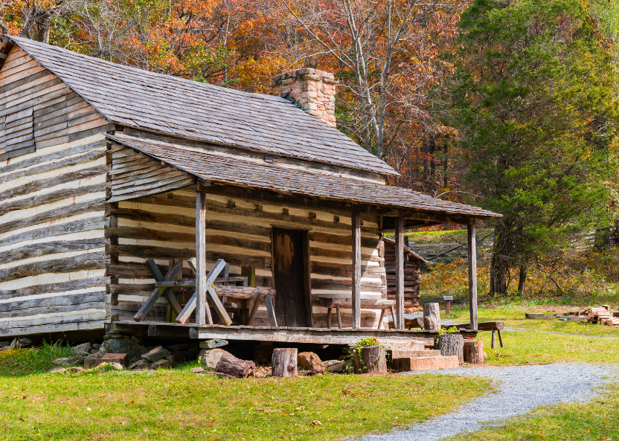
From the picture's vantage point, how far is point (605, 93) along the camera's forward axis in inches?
1080

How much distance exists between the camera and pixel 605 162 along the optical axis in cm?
2738

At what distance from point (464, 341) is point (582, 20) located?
60.2 feet

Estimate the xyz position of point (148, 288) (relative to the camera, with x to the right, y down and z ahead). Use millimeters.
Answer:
(-2870, 1205, 13947)

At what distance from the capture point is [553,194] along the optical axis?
26396 mm

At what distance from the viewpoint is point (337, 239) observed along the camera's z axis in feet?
57.0

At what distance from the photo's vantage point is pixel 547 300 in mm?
26662

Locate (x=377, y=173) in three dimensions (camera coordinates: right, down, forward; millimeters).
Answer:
(1696, -1170, 19558)

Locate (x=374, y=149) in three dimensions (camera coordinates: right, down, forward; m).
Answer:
(2.87, -3.12, 34.55)

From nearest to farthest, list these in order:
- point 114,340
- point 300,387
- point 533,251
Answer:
point 300,387
point 114,340
point 533,251

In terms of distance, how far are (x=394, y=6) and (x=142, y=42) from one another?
33.2 feet

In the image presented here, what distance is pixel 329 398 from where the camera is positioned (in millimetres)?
9813

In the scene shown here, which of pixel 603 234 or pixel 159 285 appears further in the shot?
pixel 603 234

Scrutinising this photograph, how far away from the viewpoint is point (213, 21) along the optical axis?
37.8 m

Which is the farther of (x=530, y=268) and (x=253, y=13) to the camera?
(x=253, y=13)

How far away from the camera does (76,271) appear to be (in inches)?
550

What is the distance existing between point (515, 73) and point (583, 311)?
30.3ft

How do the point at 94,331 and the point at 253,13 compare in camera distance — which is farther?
the point at 253,13

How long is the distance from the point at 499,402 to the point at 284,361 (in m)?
3.45

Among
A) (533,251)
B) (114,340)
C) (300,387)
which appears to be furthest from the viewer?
(533,251)

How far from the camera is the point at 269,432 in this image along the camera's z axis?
26.5ft

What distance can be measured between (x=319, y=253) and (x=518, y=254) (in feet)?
40.3

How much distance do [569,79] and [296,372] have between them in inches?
761
